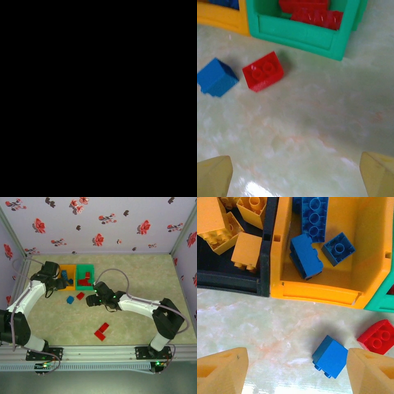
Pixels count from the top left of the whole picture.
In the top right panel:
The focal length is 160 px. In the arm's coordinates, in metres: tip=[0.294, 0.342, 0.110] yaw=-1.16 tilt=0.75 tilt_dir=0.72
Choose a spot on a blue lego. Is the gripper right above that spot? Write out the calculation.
Blue lego: at (216, 77)
Going straight down, the gripper lands at: (318, 152)
Offset right in the image ≈ -0.119 m
Offset up in the image ≈ 0.093 m
Image right, in the arm's axes = (cos(yaw), sin(yaw)) = (cos(-1.16), sin(-1.16)) = (0.399, -0.917)
Image up, in the arm's axes = (-sin(yaw), cos(yaw)) = (0.917, 0.399)
Move = offset right · image right + offset up · image up = -0.119 · (0.399, -0.917) + 0.093 · (0.917, 0.399) = (0.038, 0.146) m
Goal = tip + move = (0.294, 0.342) + (0.038, 0.146) = (0.332, 0.488) m
Distance to move = √(0.038² + 0.146²) = 0.151 m
Lined up (within 0.02 m)? 0.151 ≥ 0.02, so no
